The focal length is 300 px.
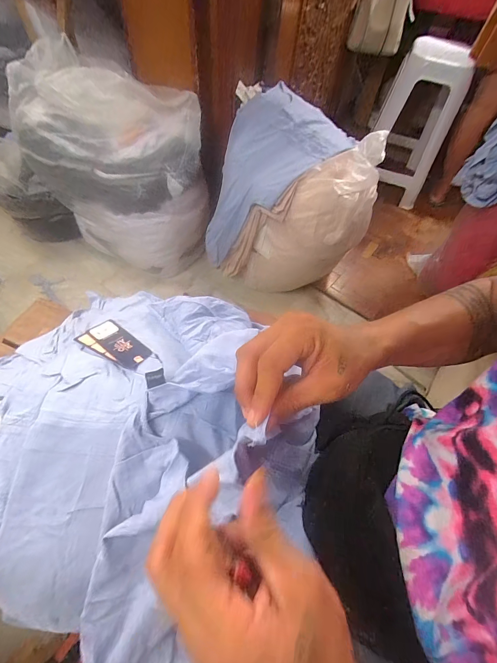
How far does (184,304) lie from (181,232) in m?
0.752

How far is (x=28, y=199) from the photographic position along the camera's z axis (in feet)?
3.746

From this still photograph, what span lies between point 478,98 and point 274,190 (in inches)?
48.51

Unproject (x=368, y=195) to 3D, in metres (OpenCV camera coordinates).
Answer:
(0.386, -0.436, 0.973)

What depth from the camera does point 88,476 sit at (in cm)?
36.4

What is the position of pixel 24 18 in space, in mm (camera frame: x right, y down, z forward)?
(-800, -1117, 1085)

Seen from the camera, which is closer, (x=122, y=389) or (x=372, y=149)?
(x=122, y=389)

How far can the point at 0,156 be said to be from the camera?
1148 mm

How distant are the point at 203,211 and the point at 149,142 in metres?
0.306

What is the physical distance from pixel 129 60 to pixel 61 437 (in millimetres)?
1444

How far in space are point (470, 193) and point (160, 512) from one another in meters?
1.163

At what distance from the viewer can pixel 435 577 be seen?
0.914 ft

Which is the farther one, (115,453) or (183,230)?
(183,230)

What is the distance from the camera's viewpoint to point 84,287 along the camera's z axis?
1249 millimetres

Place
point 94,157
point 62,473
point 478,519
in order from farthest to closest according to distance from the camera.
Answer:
point 94,157, point 62,473, point 478,519

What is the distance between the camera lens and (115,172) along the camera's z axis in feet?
3.180

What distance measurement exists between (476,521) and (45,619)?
46.6 cm

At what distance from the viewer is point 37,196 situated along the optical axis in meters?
1.130

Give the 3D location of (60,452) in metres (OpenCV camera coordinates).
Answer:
(-0.225, 0.144, 0.364)

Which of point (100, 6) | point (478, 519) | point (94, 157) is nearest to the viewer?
point (478, 519)

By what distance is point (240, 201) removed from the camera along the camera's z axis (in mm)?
1005

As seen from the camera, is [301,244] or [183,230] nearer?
[301,244]

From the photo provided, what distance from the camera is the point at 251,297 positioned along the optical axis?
4.293ft
